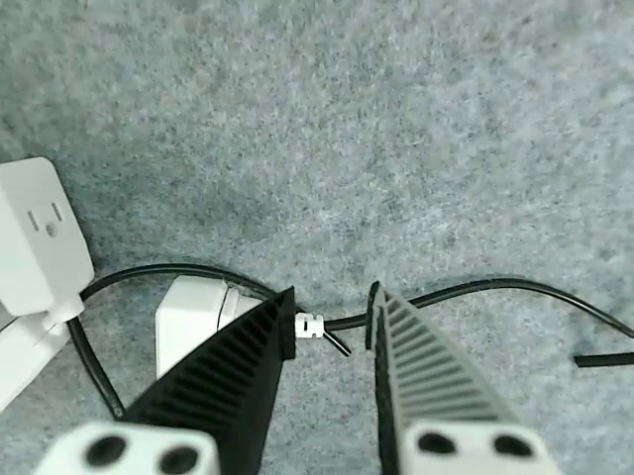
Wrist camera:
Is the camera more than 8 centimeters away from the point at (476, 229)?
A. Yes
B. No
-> A.
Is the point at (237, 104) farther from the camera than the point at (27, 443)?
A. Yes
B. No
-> B.
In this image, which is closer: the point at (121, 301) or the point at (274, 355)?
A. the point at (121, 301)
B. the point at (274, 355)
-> B.
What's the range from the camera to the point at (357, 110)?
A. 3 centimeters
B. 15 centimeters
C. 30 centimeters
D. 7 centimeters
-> B.
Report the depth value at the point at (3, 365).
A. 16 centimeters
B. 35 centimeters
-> A.
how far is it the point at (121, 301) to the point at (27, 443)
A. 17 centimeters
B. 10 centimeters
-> B.
